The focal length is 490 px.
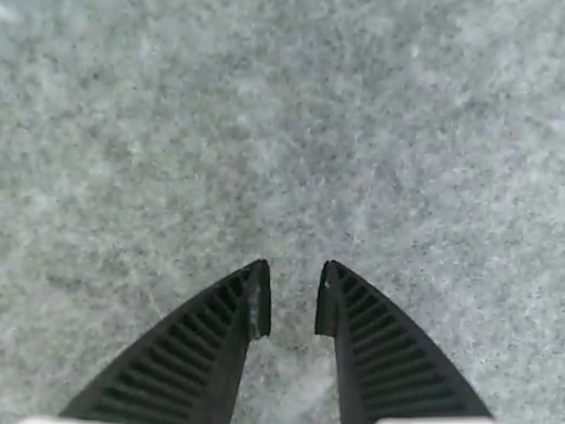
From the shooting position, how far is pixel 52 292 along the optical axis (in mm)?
128

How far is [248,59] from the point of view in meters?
0.121

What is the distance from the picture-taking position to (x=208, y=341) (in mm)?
97

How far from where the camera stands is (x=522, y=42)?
12.5 centimetres

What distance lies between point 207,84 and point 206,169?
0.84 inches

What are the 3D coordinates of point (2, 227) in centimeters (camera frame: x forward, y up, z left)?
(12.6, -0.4, 7.1)

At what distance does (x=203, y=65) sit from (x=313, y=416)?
0.097 m

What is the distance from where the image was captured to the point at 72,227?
12.7 cm

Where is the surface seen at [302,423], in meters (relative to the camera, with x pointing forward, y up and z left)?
(0.137, -0.057, -0.005)

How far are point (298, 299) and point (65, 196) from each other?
0.214 feet

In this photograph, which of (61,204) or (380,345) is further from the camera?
(61,204)

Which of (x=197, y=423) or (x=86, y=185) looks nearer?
(x=197, y=423)

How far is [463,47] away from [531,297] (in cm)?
7.0

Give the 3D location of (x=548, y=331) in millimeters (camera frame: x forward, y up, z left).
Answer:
(137, -33, -73)

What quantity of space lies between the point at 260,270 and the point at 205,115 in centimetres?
4.1

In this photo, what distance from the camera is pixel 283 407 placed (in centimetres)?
13.5

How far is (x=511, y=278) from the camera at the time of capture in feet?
0.441

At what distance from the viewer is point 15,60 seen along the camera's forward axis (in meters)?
0.120

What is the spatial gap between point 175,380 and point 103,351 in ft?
0.168

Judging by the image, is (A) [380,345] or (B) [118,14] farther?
(B) [118,14]

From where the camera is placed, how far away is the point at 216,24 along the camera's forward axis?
0.394ft
